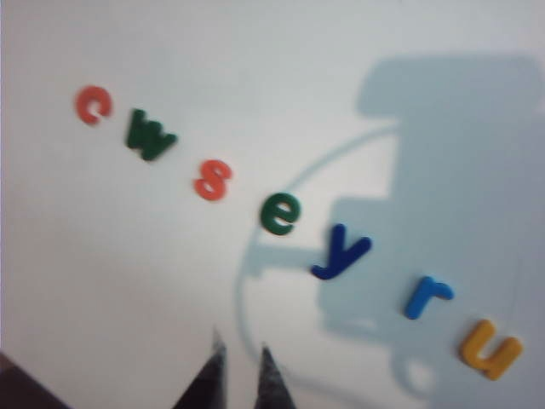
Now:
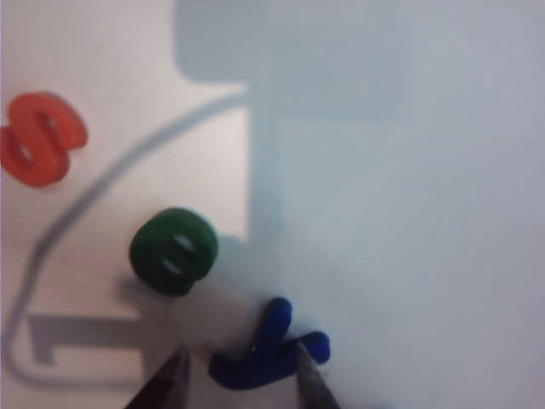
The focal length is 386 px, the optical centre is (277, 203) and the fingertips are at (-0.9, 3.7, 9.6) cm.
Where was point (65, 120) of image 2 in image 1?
[223, 168]
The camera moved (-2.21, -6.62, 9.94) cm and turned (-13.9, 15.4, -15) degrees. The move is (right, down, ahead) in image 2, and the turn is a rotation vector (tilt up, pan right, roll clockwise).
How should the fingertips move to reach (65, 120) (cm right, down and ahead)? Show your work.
Same point in image 1: (223, 168)
Lens distortion: small
Corrected for the turn = (223, 168) rotated by (13.9, -15.4, 15) degrees = (130, 33)
Shift in y = 33 - 120 = -87 px
Pixels from centre = 33 - 203 = -170 px
Depth = (focal length · move down - pixels from centre · move ahead) / shift = (386 · (-6.62) - (-170) · 9.94) / (-87) = (-2555.32 - (-1689.8)) / (-87) = -865.52 / (-87) = 9.9 cm
Right of the camera = (x - centre x) · depth / focal length = (65 - 277) · 9.9 / 386 = -5.4 cm
Down from the camera = (y - centre y) · depth / focal length = (120 - 203) · 9.9 / 386 = -2.1 cm
Offset = (right, down, depth) - fingertips = (-5.4, -2.1, 9.9) - (-0.9, 3.7, 9.6) = (-4.5, -5.8, 0.3) cm
Would the fingertips close on that exact spot? no
